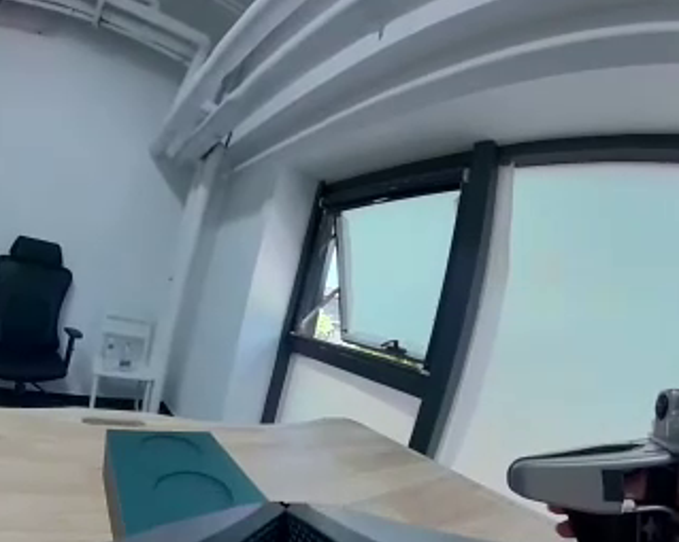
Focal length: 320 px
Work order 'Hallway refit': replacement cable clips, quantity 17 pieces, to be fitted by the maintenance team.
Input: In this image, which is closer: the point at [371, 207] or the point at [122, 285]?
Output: The point at [371, 207].
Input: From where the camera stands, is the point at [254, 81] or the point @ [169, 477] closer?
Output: The point @ [169, 477].
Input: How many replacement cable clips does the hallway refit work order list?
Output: The work order lists 17 pieces.
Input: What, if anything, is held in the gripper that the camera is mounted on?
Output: Nothing that can be seen
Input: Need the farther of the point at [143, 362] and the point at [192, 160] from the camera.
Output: The point at [192, 160].
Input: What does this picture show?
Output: A tilted view of a white-walled room with a wooden table holding a teal block-like object, a black office chair, a small white chair, and a dark-framed window that is partly open.
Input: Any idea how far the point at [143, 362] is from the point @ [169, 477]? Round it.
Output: 2.1 m.
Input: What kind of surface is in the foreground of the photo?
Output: A light wooden tabletop
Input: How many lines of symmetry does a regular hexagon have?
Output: A regular hexagon has six lines of symmetry.
